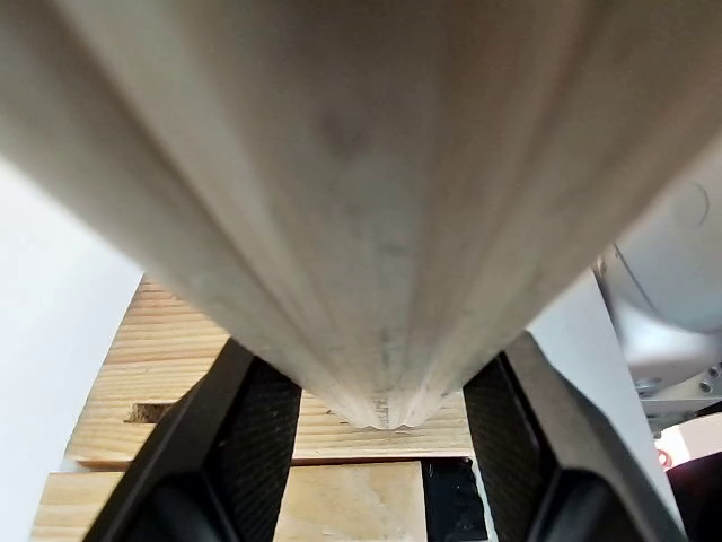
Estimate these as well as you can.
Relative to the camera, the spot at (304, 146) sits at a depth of 3.4 centimetres.
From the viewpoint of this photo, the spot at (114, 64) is 3.1 centimetres away.
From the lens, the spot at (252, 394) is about 6.3 centimetres away.
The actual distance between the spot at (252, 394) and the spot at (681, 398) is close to 31.2 centimetres.
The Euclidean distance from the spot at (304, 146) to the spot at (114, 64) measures 1.8 centimetres.
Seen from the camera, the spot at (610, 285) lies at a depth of 24.9 centimetres.
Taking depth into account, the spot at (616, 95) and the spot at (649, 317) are 25.8 centimetres apart.
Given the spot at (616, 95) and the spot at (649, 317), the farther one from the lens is the spot at (649, 317).
